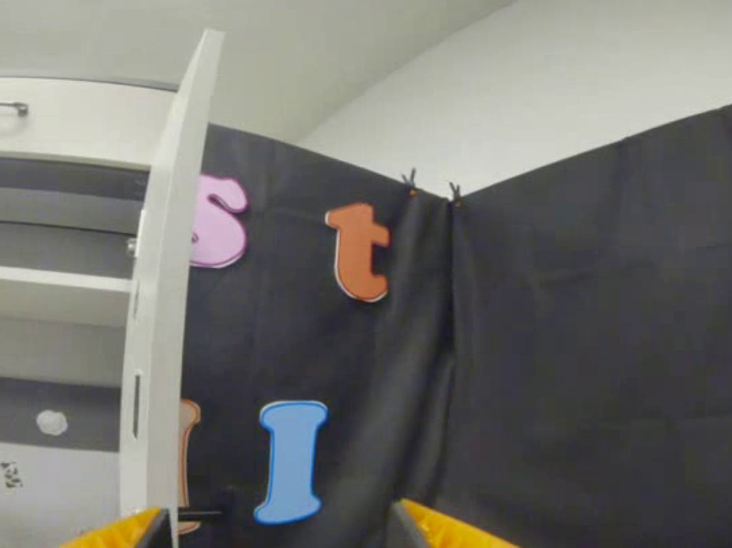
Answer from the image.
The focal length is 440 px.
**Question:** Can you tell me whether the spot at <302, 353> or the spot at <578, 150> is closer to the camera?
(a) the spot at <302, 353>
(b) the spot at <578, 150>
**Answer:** a

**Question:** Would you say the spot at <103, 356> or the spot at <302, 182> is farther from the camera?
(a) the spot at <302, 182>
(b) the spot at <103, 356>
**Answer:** a

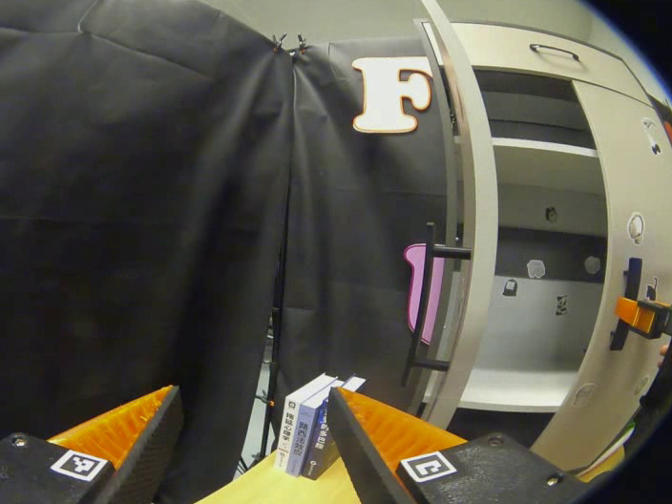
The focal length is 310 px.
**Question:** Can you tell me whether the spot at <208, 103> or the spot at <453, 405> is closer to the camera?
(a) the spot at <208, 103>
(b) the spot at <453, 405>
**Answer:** b

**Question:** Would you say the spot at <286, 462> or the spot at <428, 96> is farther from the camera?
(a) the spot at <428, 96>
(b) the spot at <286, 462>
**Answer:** a

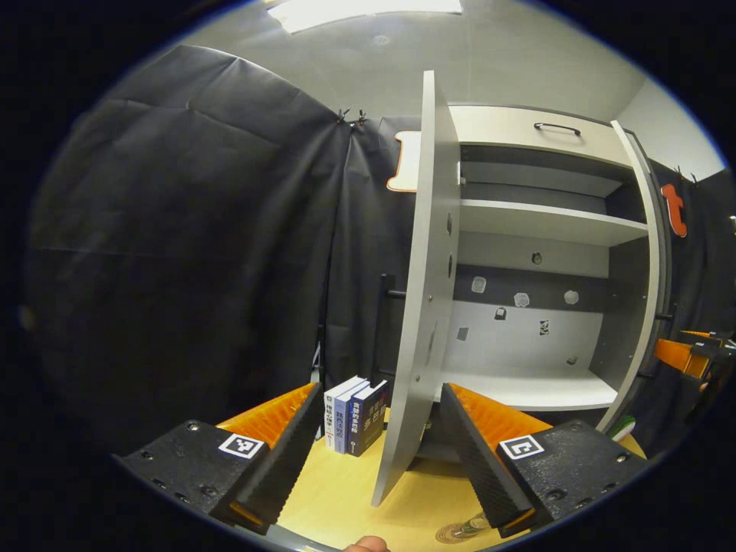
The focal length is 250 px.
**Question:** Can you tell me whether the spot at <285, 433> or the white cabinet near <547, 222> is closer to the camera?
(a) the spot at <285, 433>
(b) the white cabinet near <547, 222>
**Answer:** a

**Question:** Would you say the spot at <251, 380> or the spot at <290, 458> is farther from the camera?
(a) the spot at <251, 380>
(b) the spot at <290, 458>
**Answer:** a

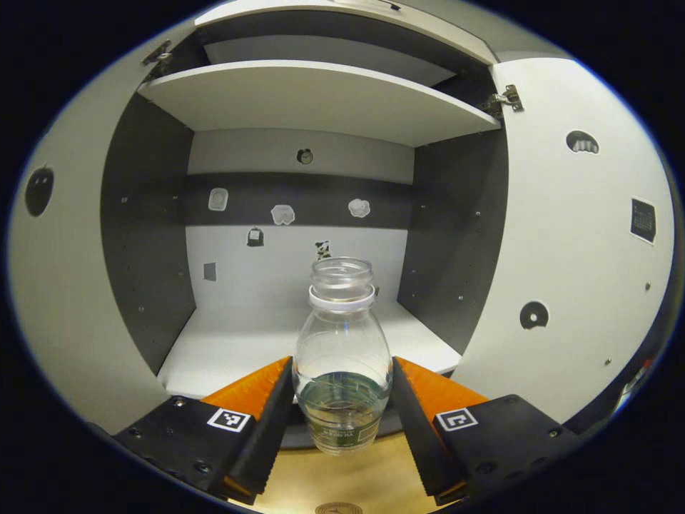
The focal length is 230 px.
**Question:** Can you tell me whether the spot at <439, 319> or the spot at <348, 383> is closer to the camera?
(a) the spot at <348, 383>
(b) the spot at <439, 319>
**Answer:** a

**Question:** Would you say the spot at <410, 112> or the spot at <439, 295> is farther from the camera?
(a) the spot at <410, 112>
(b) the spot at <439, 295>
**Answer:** b

